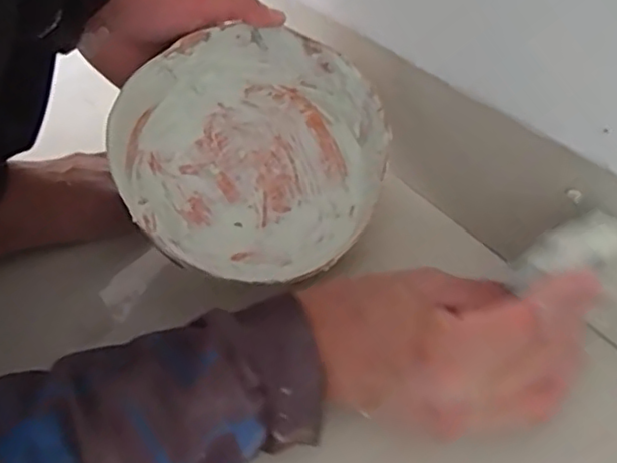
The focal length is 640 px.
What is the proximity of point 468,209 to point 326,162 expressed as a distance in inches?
4.19

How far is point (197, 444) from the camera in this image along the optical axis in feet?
0.874

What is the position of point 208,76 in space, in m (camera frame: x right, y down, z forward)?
(-0.072, -0.112, 0.459)

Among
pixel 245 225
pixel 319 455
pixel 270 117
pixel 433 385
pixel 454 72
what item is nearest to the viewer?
pixel 433 385

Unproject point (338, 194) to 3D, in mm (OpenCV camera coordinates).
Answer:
(21, -26, 446)

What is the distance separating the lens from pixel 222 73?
1.516ft

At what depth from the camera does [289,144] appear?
45.8 cm

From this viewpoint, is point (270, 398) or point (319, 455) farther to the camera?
point (319, 455)

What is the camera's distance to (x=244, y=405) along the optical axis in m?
0.272

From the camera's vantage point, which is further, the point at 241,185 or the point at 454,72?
the point at 241,185

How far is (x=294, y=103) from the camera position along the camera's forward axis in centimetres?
47.8

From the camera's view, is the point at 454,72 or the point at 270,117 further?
the point at 270,117

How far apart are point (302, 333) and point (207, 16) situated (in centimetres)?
24.3

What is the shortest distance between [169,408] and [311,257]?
180 mm

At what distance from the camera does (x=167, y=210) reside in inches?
16.34

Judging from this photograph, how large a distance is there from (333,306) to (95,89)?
0.490 m

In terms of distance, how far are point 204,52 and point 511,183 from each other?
232 mm

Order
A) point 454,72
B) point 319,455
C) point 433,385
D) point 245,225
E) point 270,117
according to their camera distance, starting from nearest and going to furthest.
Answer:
point 433,385, point 319,455, point 454,72, point 245,225, point 270,117

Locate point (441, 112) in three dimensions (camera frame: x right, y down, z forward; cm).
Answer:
(8.3, -7.4, 39.8)

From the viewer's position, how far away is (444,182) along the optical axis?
43.0 centimetres

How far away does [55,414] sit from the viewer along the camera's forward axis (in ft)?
0.816

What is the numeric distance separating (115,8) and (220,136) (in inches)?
4.26

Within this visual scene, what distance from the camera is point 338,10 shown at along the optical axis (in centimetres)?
45.9
